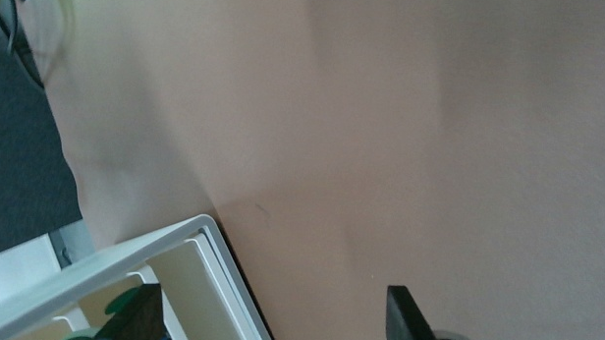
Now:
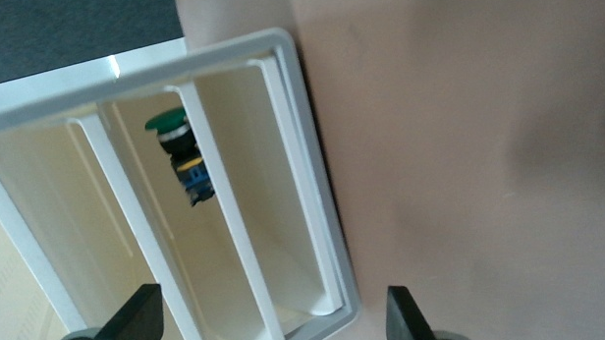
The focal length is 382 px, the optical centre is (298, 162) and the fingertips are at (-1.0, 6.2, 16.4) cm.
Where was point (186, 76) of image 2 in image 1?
[143, 261]
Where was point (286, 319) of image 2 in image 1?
out of view
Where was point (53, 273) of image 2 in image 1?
out of view
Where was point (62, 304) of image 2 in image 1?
out of view
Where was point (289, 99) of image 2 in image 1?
[219, 260]
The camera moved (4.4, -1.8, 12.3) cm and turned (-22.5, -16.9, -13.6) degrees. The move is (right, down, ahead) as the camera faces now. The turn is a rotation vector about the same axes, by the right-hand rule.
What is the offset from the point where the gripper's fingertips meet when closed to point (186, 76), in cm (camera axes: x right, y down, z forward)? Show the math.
Same point in image 1: (143, 261)
Lens distortion: small
Corrected for the turn = (143, 261) rotated by (22.5, 16.9, 13.6) degrees = (264, 84)
Parallax in x = 264 − 186 = 78 px
Pixels from centre = 264 − 298 = -34 px
Depth = (focal length × move right − pixels from centre × move ahead) ÷ parallax = (382 × 4.4 − (-34) × 12.3) ÷ 78 = (1680.8 − (-418.2)) ÷ 78 = 2099 ÷ 78 = 26.9 cm
Right of the camera = (x − centre x) × depth ÷ focal length = (186 − 298) × 26.9 ÷ 382 = -7.9 cm
Down from the camera = (y − centre y) × depth ÷ focal length = (76 − 162) × 26.9 ÷ 382 = -6.1 cm
From the fingertips = (right, down, depth) − fingertips = (-7.9, -6.1, 26.9) − (-1.0, 6.2, 16.4) = (-6.9, -12.3, 10.5) cm
Between the fingers? no
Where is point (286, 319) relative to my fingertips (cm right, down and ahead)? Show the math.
Same point in image 1: out of view, so can't triangulate
Depth by eye ≈ 36.9 cm
Right of the camera = (x − centre x) × depth ÷ focal length = (286 − 298) × 36.9 ÷ 382 = -1.2 cm
Down from the camera = (y − centre y) × depth ÷ focal length = (319 − 162) × 36.9 ÷ 382 = 15.2 cm
From the fingertips = (right, down, depth) − fingertips = (-1.2, 15.2, 36.9) − (-1.0, 6.2, 16.4) = (-0.2, 9.0, 20.5) cm
Between the fingers? no
